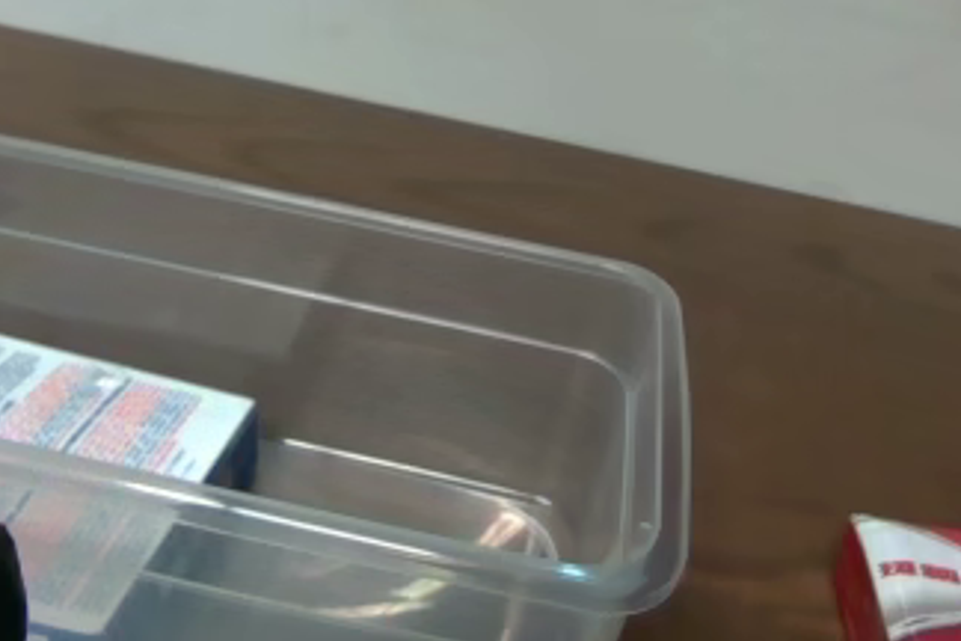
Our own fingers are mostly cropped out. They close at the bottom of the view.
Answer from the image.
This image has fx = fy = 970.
The in-plane displacement between the gripper axis and the container at 369,621 amounts to 2.9 cm left and 9.5 cm down.
Relative to the camera, the container at 369,621 sits at a depth of 21.8 cm.
